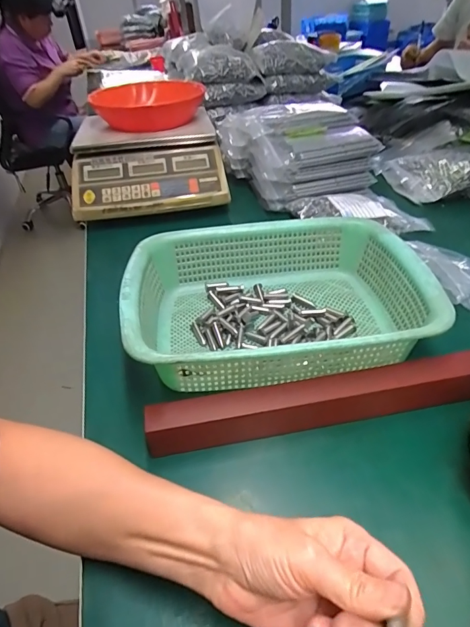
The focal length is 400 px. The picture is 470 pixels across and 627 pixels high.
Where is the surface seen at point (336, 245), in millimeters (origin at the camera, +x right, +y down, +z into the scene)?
(127, -84, 493)

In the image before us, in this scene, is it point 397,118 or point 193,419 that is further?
point 397,118

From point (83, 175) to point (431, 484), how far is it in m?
0.627

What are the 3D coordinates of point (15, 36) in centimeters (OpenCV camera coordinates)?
(-80.3, -101.2, 144.7)

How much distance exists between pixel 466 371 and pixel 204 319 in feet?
0.864

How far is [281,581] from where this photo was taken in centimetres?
19.9

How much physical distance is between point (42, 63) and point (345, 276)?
68.11 inches

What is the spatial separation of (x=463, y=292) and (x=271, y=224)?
0.230 meters

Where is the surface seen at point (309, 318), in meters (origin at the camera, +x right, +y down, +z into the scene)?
(0.085, 0.006, 0.450)

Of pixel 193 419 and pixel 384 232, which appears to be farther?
pixel 384 232

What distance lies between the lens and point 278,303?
0.474 metres

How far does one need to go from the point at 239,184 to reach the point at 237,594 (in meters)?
0.676

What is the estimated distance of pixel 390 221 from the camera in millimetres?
585

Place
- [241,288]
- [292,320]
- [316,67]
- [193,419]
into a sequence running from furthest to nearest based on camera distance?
[316,67] > [241,288] > [292,320] > [193,419]

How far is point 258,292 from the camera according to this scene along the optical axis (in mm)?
496

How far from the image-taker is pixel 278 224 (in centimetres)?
48.1

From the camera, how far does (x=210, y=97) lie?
35.17 inches

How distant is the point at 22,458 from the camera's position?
28.4 cm

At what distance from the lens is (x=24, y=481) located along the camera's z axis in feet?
0.896

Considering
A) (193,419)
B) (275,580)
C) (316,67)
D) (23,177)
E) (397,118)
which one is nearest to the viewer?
(275,580)

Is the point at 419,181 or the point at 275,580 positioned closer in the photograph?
the point at 275,580

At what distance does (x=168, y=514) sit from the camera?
246mm

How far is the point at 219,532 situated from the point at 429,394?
0.743 ft
